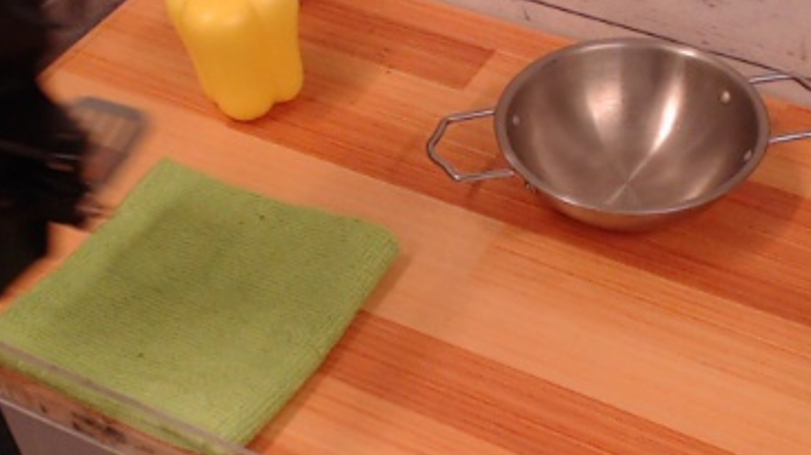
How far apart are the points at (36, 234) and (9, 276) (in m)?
0.02
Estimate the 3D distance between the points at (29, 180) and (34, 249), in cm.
3.8
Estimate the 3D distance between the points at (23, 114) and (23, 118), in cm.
0.2
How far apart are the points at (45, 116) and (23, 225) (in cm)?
3.5
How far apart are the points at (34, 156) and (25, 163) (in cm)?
0.4
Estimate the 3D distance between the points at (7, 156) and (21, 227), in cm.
2.2
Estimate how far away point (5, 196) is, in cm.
36.5
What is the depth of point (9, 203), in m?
0.37
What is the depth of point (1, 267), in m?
0.38
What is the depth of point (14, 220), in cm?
37.2
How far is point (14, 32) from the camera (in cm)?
36.7
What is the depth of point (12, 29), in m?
0.37
